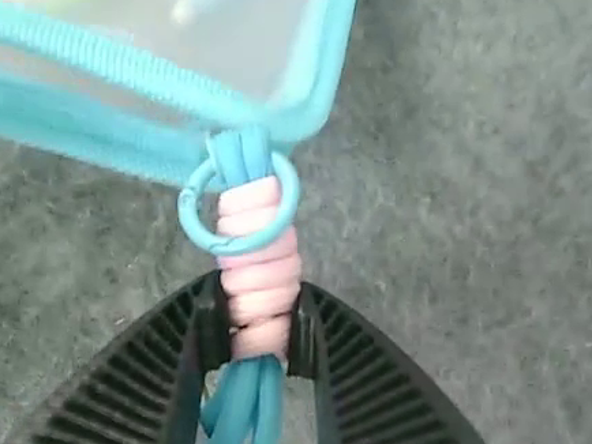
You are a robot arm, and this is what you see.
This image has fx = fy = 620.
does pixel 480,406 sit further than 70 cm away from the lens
No.

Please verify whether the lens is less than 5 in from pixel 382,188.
No.

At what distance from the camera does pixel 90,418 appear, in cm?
9.1 cm.

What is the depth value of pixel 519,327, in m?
0.287 m.

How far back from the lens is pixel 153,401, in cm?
9.5 cm.

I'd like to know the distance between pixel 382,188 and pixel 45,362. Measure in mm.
164 mm.

